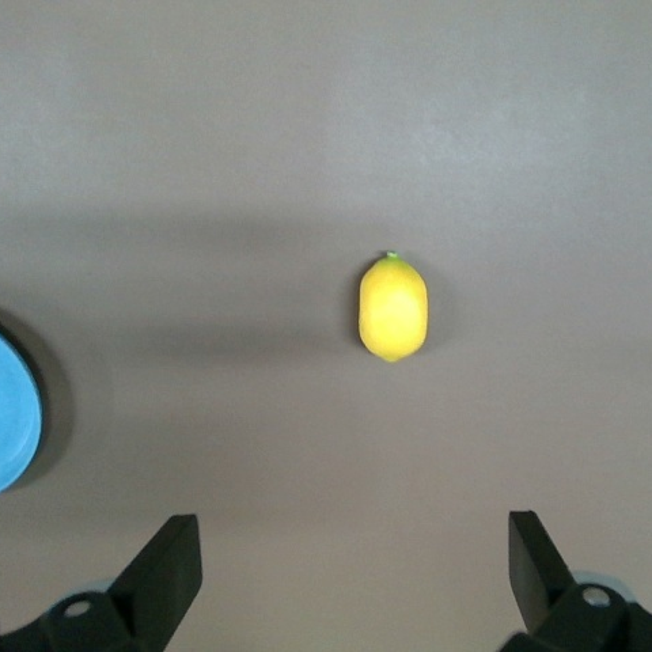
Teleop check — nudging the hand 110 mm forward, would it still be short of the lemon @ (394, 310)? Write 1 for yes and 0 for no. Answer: 1
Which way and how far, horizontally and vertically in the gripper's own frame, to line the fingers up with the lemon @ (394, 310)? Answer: right 17 mm, then up 44 mm
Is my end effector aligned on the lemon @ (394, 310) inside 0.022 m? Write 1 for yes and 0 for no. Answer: 0
